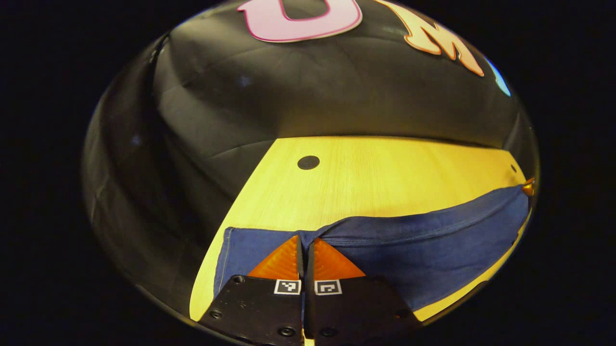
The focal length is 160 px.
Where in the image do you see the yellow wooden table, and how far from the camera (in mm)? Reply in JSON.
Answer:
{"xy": [375, 173], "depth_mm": 291}

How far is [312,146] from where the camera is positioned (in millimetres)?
413

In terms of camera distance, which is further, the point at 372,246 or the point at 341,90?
the point at 341,90

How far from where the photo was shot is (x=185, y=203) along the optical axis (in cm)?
51.1

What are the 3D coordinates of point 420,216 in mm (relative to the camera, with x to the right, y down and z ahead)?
(170, 69, 179)

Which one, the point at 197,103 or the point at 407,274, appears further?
the point at 197,103

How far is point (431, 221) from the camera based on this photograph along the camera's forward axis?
16.5 cm

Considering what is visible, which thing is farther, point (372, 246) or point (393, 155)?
point (393, 155)

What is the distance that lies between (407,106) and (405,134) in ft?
0.318

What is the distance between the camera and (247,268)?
6.62 inches

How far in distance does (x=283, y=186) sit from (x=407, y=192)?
24.2 centimetres

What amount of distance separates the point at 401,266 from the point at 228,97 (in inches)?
23.01

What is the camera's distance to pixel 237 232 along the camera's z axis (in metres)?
0.224

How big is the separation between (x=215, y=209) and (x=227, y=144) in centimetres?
40.3

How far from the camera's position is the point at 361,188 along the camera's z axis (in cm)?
26.8

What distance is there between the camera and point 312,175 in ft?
1.053

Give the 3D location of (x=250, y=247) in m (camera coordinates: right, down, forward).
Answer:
(-0.088, 0.124, 0.201)

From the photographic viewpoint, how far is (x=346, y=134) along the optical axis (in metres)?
0.415
